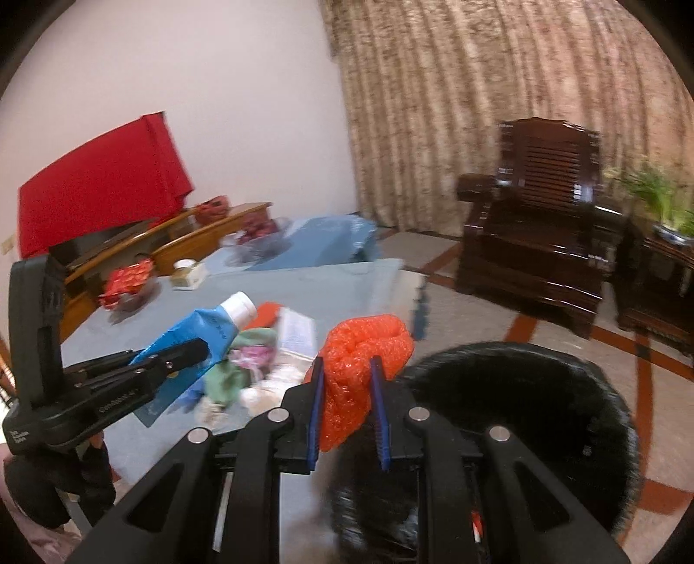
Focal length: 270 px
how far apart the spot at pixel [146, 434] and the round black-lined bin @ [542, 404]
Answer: The segment joining the spot at pixel [146, 434] and the round black-lined bin @ [542, 404] has a length of 58.2 cm.
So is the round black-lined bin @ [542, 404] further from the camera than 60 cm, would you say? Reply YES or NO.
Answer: NO.
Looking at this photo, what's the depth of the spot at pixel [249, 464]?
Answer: The photo places the spot at pixel [249, 464] at a depth of 5.6 cm.
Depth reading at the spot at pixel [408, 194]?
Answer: Judging by eye, the spot at pixel [408, 194] is 226.0 cm from the camera.
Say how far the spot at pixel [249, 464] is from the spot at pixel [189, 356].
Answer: The estimated distance from the spot at pixel [189, 356] to the spot at pixel [249, 464] is 13.1 cm.
